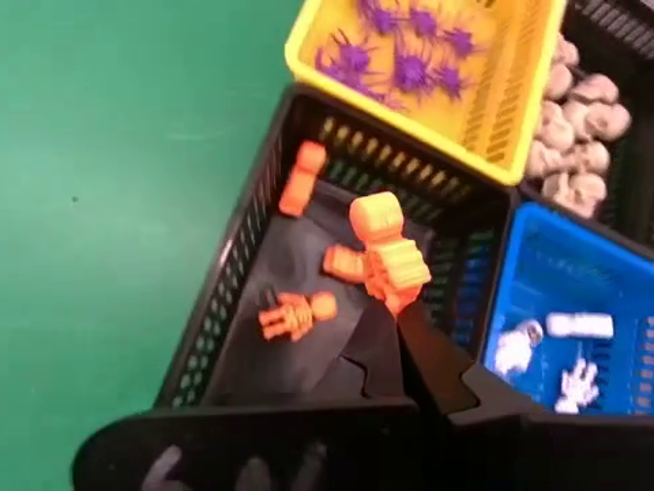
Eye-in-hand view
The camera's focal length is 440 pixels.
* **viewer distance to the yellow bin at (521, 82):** 8.5 in
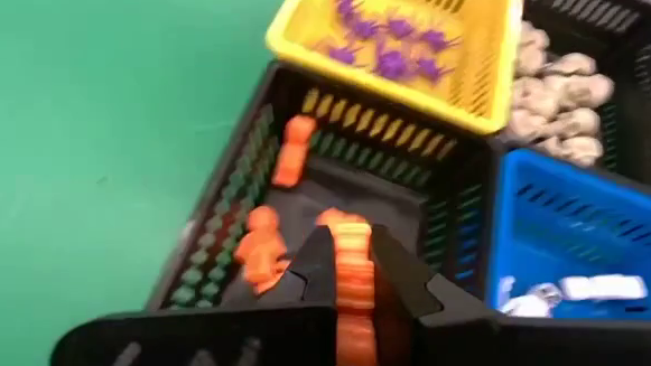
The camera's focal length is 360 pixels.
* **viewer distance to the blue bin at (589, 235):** 7.1 in
